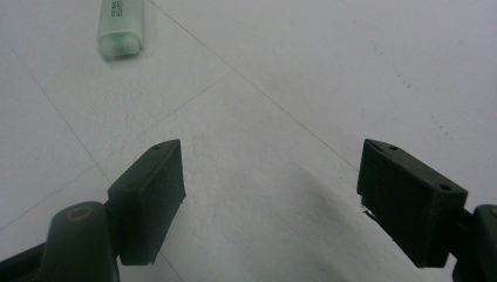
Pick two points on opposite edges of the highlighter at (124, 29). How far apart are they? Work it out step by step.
Actual size ≈ 2.5 cm
Edge pixels: (99, 29), (143, 29)
Apparent size = 143 − 99 = 44 px
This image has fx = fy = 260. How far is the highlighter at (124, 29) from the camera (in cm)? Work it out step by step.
Depth = focal length × actual size / apparent size = 260 × 2.5 / 44 = 14.8 cm
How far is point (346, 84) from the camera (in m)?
0.157
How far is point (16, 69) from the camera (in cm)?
15.3
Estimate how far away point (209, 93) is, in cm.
15.0
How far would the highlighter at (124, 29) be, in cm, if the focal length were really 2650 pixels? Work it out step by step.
Depth = focal length × actual size / apparent size = 2650 × 2.5 / 44 = 150.6 cm
